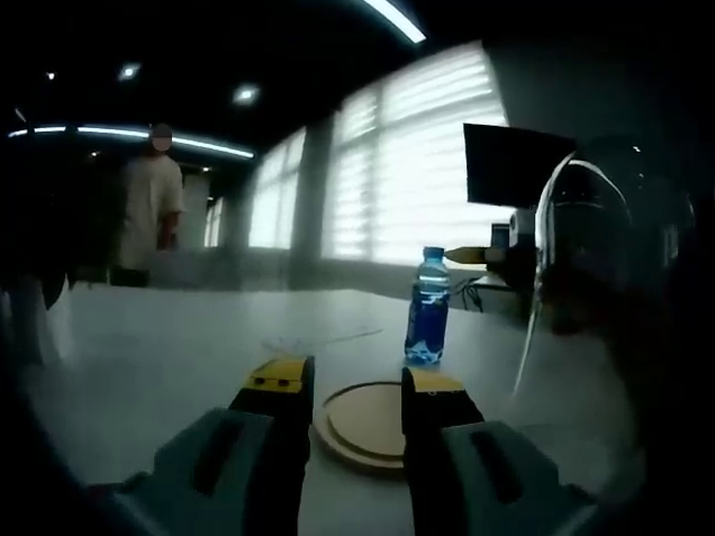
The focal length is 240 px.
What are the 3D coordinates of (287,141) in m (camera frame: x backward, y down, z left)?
(-3.380, -2.072, 1.169)

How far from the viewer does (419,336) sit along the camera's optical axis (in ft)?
1.30

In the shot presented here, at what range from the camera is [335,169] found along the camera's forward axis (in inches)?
92.94

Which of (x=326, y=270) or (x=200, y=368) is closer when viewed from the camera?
(x=200, y=368)

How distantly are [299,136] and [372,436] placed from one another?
3698 mm

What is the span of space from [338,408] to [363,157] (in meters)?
2.18

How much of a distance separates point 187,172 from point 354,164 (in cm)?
434.2

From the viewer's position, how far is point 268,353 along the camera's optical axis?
387 millimetres

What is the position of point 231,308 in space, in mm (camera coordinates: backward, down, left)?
(-656, 128, 392)

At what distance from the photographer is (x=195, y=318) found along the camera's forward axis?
0.49m

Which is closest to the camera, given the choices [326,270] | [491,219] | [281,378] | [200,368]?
[281,378]

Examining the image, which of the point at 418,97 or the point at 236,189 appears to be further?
the point at 236,189

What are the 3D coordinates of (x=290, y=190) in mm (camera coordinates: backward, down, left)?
(-3081, -1068, 933)

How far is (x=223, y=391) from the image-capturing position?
23.7cm

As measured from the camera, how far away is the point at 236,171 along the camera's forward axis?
15.202 ft

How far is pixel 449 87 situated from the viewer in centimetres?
136.5

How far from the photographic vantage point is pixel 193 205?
13.789ft

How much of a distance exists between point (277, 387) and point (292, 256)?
9.516 feet

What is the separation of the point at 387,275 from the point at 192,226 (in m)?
4.64

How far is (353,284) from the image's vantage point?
2067 millimetres

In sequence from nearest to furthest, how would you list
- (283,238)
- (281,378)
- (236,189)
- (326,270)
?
1. (281,378)
2. (326,270)
3. (283,238)
4. (236,189)

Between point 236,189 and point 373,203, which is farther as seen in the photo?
point 236,189

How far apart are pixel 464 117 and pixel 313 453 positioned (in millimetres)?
1851
